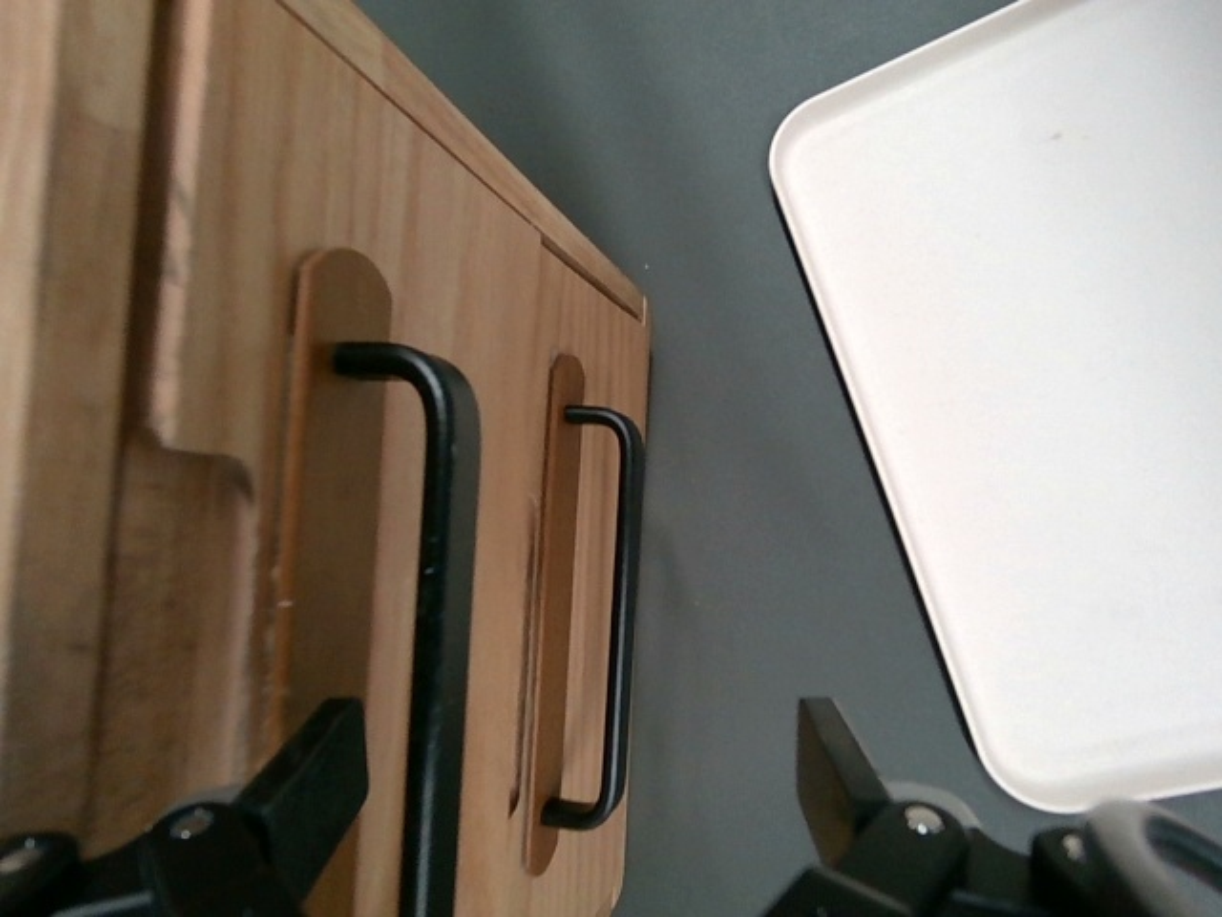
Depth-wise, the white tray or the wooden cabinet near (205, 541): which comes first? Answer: The wooden cabinet is closer.
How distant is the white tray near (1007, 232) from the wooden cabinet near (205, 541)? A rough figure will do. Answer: ~39 cm
